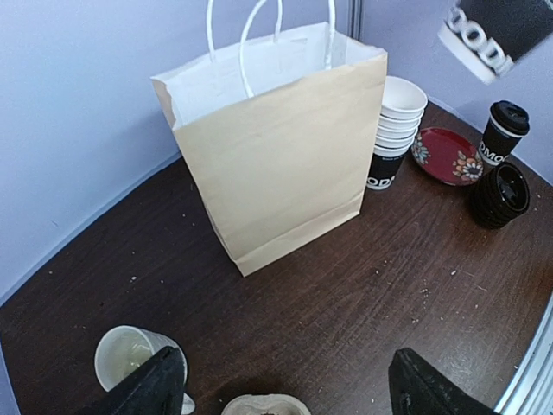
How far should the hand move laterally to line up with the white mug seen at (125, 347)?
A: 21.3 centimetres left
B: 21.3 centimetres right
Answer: A
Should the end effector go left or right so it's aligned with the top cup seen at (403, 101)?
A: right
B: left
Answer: A
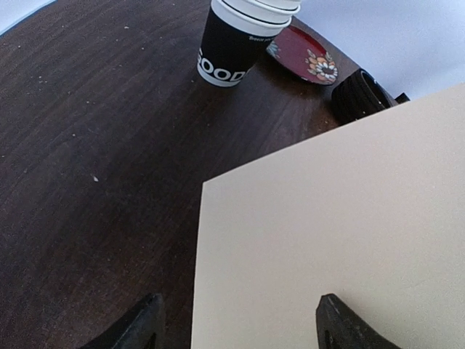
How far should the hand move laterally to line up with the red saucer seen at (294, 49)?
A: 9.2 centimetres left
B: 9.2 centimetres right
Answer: B
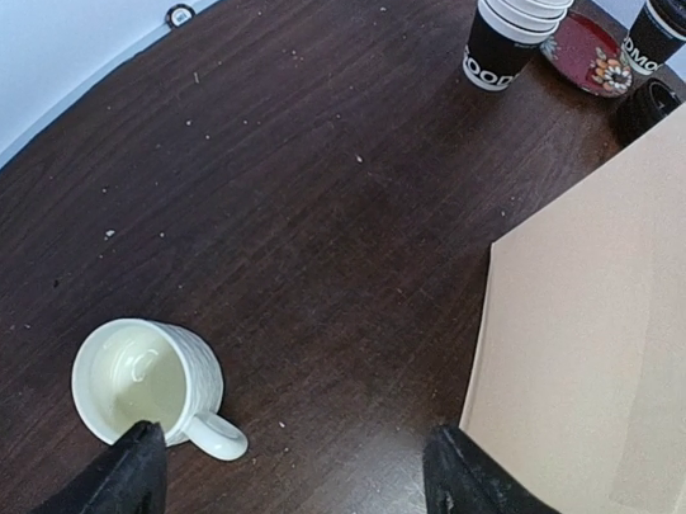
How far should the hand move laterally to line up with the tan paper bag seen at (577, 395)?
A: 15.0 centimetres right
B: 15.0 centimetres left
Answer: A
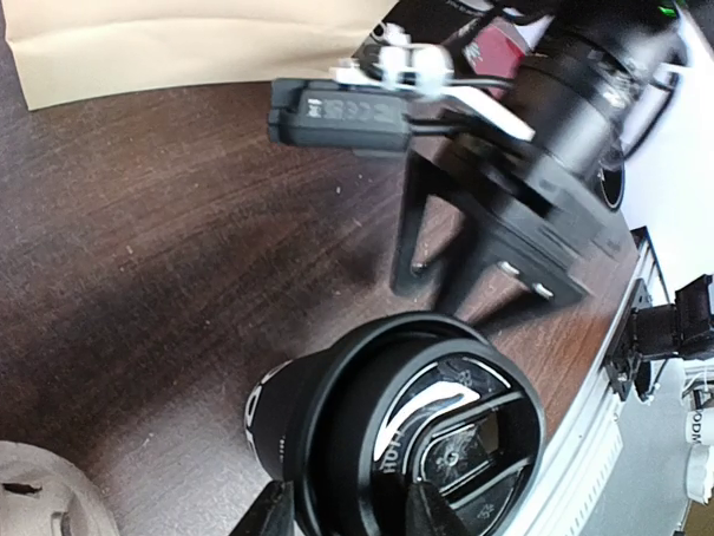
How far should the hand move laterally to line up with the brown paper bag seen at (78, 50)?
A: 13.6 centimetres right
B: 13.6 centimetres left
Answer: B
